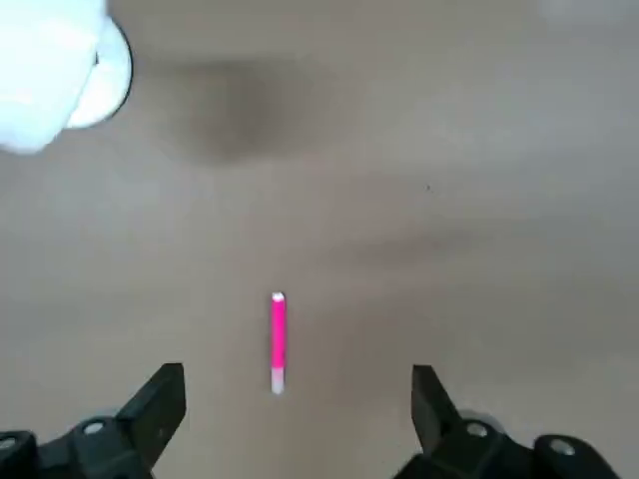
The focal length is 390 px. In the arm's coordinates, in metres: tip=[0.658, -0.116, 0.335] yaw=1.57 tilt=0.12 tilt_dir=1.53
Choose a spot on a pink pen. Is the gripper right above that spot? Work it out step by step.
Pink pen: at (278, 340)
Going straight down, the gripper lands at: (288, 250)
Offset right in the image ≈ -0.015 m
Offset up in the image ≈ -0.114 m
Image right, in the arm's axes = (cos(yaw), sin(yaw)) = (cos(1.57), sin(1.57)) = (0.001, 1.000)
Image up, in the arm's axes = (-sin(yaw), cos(yaw)) = (-1.000, 0.001)
Move = offset right × image right + offset up × image up = -0.015 × (0.001, 1.000) + (-0.114) × (-1.000, 0.001) = (0.114, -0.015) m
Goal = tip + move = (0.658, -0.116) + (0.114, -0.015) = (0.772, -0.131) m
Distance to move = √(0.114² + (-0.015)²) = 0.115 m
Lined up (within 0.02 m)? 0.115 ≥ 0.02, so no
